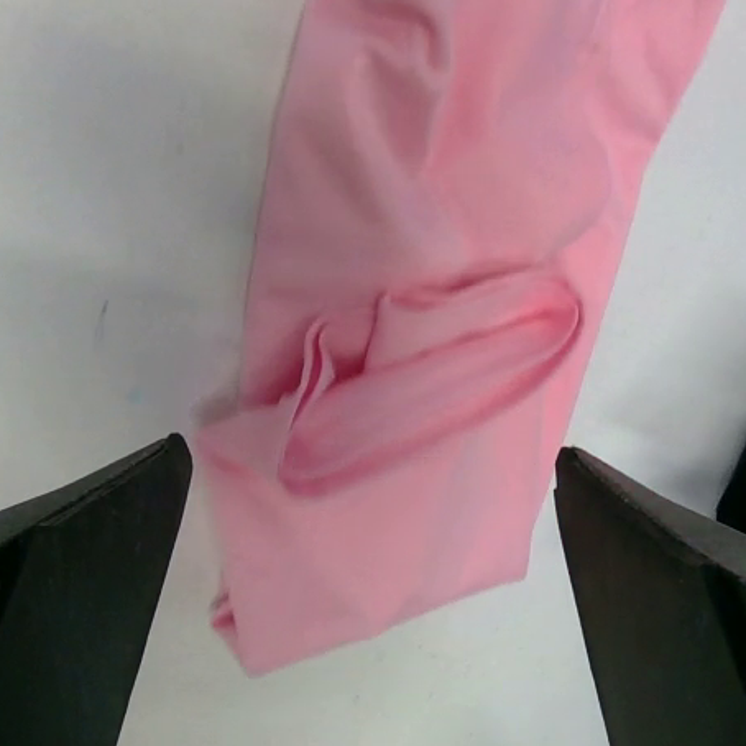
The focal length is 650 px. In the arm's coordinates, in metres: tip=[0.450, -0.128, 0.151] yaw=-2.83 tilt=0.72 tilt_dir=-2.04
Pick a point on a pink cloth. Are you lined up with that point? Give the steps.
Pink cloth: pixel (469, 132)
Where the gripper would land if it went straight down: (205, 314)
Offset right in the image ≈ 0.122 m
Offset up in the image ≈ 0.067 m
Image right, in the arm's axes = (cos(yaw), sin(yaw)) = (cos(-2.83), sin(-2.83)) = (-0.952, -0.307)
Image up, in the arm's axes = (-sin(yaw), cos(yaw)) = (0.307, -0.952)
Move = offset right × image right + offset up × image up = 0.122 × (-0.952, -0.307) + 0.067 × (0.307, -0.952) = (-0.096, -0.101) m
New position = tip + move = (0.450, -0.128) + (-0.096, -0.101) = (0.354, -0.229) m
Length of the move = √((-0.096)² + (-0.101)²) = 0.139 m
Lined up (within 0.02 m)? 0.139 ≥ 0.02, so no
